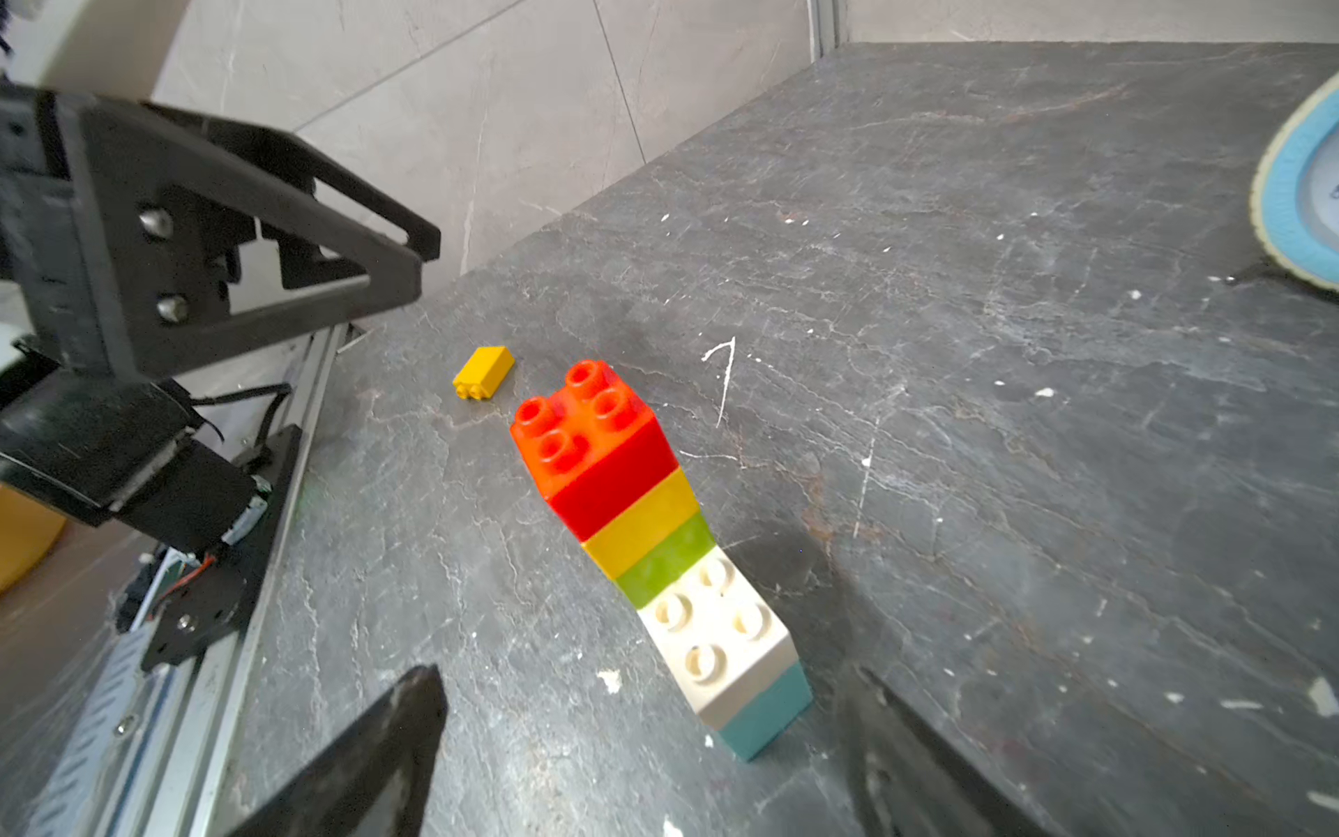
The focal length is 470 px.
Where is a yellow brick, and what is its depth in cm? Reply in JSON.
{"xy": [630, 536], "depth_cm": 12.5}
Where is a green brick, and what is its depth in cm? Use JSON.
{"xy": [690, 542], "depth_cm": 13.9}
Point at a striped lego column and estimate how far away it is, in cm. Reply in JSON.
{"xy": [597, 455], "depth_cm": 11.1}
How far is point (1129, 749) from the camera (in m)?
0.129
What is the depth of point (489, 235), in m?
0.621
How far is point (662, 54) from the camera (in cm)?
57.3
